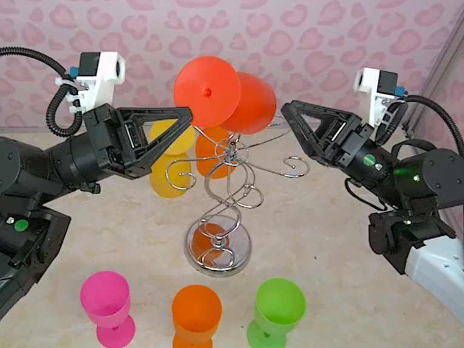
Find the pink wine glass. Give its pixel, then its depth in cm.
(105, 296), 79.2 cm
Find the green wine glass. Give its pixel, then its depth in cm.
(281, 306), 80.7 cm
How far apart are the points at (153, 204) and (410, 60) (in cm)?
71.8
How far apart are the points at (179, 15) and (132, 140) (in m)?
0.615
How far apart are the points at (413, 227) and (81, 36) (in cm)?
79.6
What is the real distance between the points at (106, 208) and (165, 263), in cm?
20.3
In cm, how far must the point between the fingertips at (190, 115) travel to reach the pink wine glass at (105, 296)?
43.3
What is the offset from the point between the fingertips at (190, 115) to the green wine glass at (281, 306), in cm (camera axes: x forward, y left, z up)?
31.5, -17.5, -30.4
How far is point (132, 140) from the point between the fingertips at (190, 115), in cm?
6.7
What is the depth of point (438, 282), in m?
0.536
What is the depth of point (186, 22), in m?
1.031
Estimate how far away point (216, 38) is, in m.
1.063
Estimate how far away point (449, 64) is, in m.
1.082
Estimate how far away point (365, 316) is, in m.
0.901
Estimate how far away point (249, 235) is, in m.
1.005
